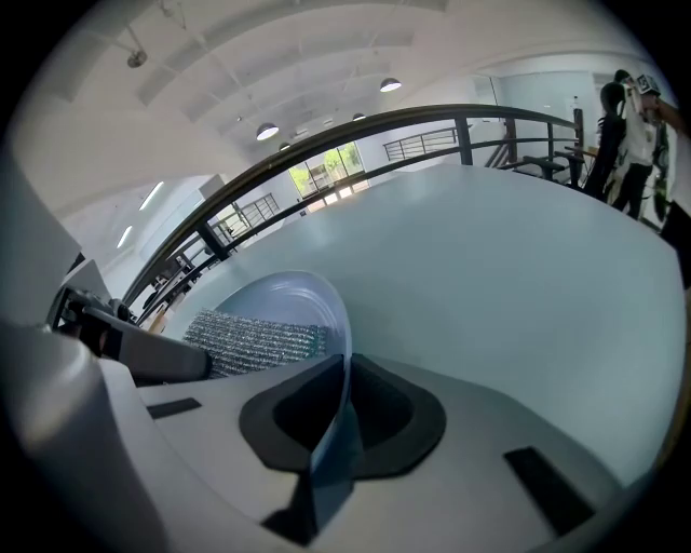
i need the depth for the point at <249, 151>
(Unit: mm) Just the number.
Answer:
4284
which is nearer, the point at <338, 159> or the point at <498, 247>
Answer:
point at <498, 247>
Depth of the point at <281, 305> from the viewer in mm? Just the number.
Answer:
199
Which object has the greater depth, the point at <391, 251> or the point at <347, 243>?
Answer:
point at <347, 243>
